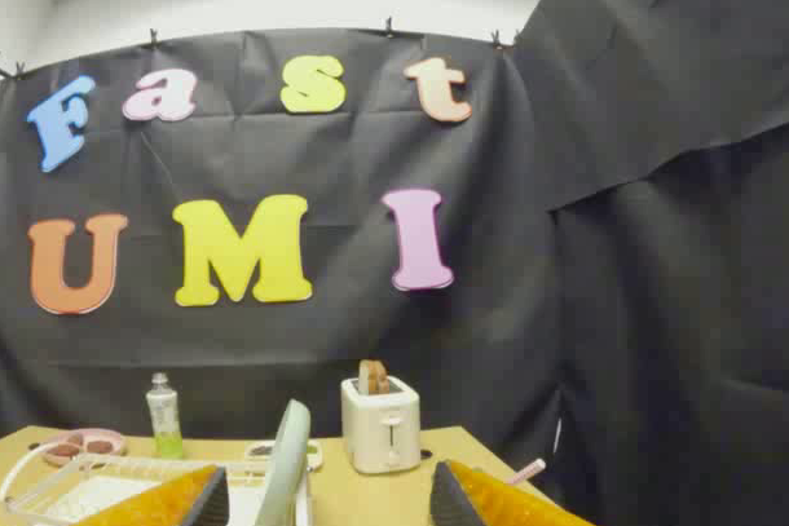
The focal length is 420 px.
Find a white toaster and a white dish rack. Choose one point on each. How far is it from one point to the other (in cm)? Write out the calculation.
White toaster: at (380, 424), depth ≈ 70.8 cm
White dish rack: at (108, 491), depth ≈ 56.1 cm
Difference in the image plane ≈ 48.3 cm
Depth difference = 70.8 - 56.1 = 14.7 cm
Straight-line distance = sqrt(difference in the image plane^2 + depth difference^2) = sqrt(48.3^2 + 14.7^2) = 50.5 cm
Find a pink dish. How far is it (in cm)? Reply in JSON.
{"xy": [84, 445], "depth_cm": 76.4}
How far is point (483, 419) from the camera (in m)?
1.092
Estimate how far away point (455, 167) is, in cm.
110.1
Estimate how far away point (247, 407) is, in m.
1.025
